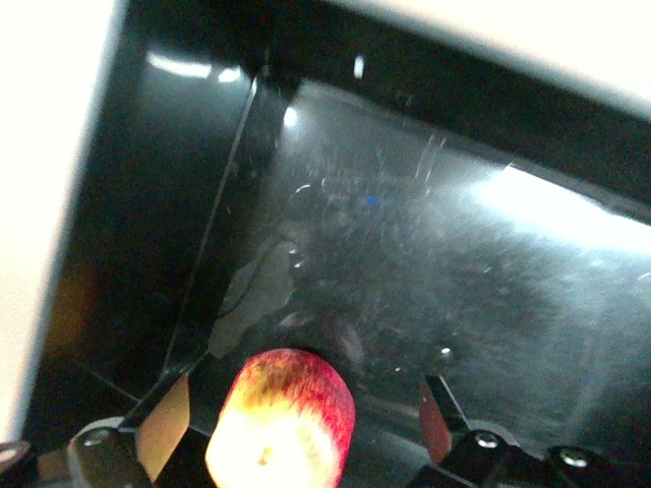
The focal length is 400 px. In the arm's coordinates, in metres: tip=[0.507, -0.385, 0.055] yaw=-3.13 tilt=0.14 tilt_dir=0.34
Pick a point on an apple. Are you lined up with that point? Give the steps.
Apple: pixel (283, 431)
Going straight down, the gripper lands at: (310, 380)
Gap right in the image ≈ -0.008 m
Gap up in the image ≈ -0.014 m
Image right, in the arm's axes = (cos(yaw), sin(yaw)) = (cos(-3.13), sin(-3.13)) = (-1.000, -0.012)
Image up, in the arm's axes = (-sin(yaw), cos(yaw)) = (0.012, -1.000)
Move = gap right × image right + gap up × image up = -0.008 × (-1.000, -0.012) + (-0.014) × (0.012, -1.000) = (0.008, 0.014) m
Goal = tip + move = (0.507, -0.385) + (0.008, 0.014) = (0.515, -0.371) m
Length of the move = √(0.008² + 0.014²) = 0.016 m
Lined up (within 0.02 m)? 0.016 < 0.02, so yes
